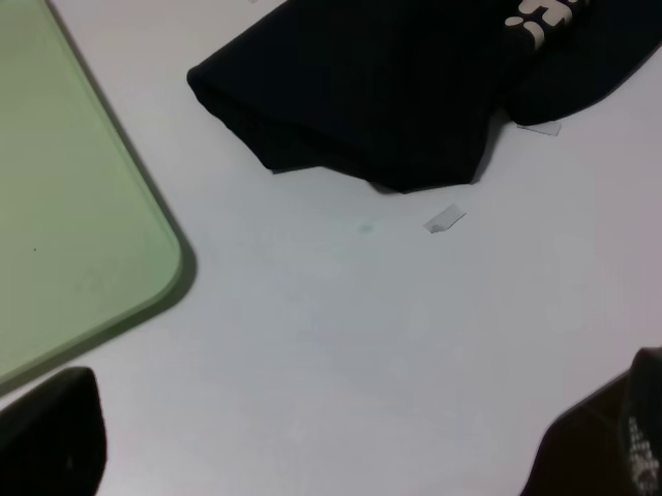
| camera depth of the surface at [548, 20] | 45 cm. |
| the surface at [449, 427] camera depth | 34 cm. |
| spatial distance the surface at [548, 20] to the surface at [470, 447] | 30 cm. |
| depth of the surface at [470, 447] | 34 cm. |
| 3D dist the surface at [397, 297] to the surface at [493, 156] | 13 cm. |
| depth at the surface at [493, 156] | 44 cm. |
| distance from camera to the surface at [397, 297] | 38 cm. |
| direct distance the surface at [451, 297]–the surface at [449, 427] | 8 cm. |
